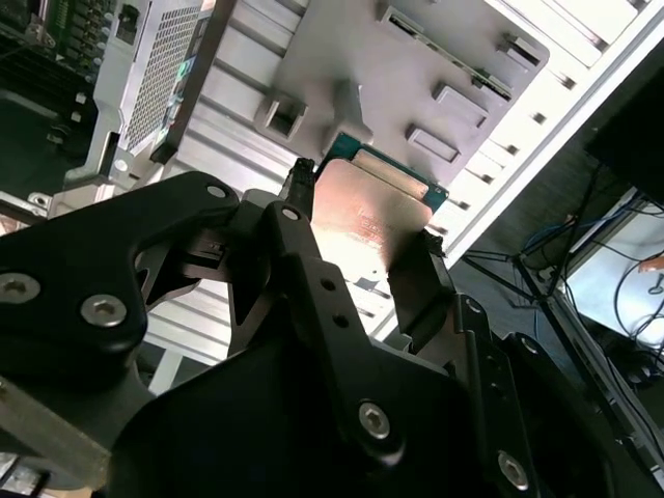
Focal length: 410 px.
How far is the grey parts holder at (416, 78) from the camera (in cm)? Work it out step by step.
Physical size: about 21.5 cm
Opposite edges: (296, 32), (494, 126)
Apparent size = sqrt((494 - 296)^2 + (126 - 32)^2) = 219 px
Depth = focal length * physical size / apparent size = 410 * 21.5 / 219 = 40.3 cm
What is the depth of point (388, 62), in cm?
38.8
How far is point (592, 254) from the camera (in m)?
1.349
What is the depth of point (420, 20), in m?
0.367
